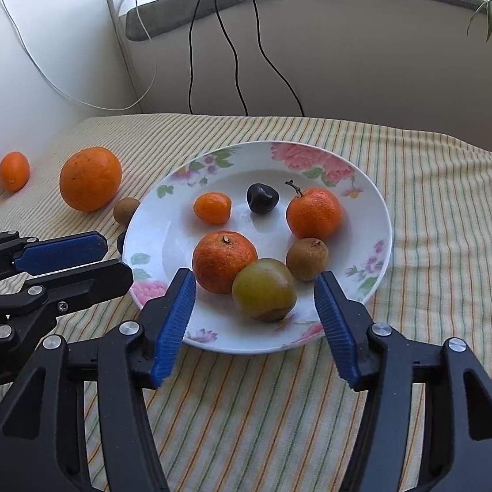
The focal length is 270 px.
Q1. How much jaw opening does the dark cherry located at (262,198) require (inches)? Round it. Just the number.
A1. 1

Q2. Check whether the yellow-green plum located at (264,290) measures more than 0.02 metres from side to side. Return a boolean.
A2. True

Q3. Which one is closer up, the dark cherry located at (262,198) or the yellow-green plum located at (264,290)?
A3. yellow-green plum

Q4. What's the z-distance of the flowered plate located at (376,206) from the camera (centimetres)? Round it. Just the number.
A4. 16

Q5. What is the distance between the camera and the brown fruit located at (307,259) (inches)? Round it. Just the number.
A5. 6

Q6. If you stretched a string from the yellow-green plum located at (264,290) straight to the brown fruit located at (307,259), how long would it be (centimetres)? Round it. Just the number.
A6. 4

